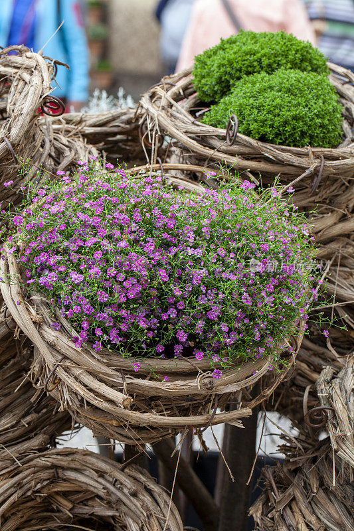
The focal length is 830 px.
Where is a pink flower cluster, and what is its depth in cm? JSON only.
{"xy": [165, 265], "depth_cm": 67.6}
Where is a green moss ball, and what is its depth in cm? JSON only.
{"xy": [283, 109], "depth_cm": 80.1}
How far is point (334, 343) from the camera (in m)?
0.86
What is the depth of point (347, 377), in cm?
77.1
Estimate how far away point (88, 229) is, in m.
0.68
